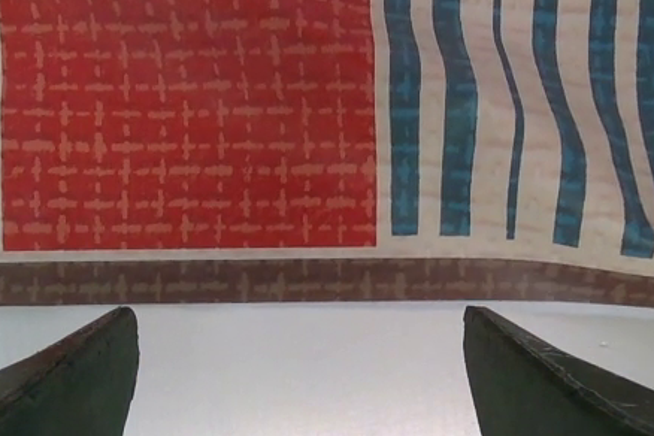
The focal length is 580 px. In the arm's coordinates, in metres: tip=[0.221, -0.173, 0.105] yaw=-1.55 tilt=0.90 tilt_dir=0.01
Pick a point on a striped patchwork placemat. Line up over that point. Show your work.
Striped patchwork placemat: pixel (262, 94)
Going straight down, the gripper lands at: (298, 302)
Error right in the image ≈ -0.014 m
Error up in the image ≈ 0.086 m
Image right, in the arm's axes = (cos(yaw), sin(yaw)) = (cos(-1.55), sin(-1.55)) = (0.021, -1.000)
Image up, in the arm's axes = (-sin(yaw), cos(yaw)) = (1.000, 0.021)
Move = error right · image right + error up · image up = -0.014 · (0.021, -1.000) + 0.086 · (1.000, 0.021) = (0.086, 0.016) m
New position = tip + move = (0.221, -0.173) + (0.086, 0.016) = (0.307, -0.157) m
Length of the move = √(0.086² + 0.016²) = 0.087 m
Lined up before moving (within 0.02 m)? 0.087 ≥ 0.02, so no
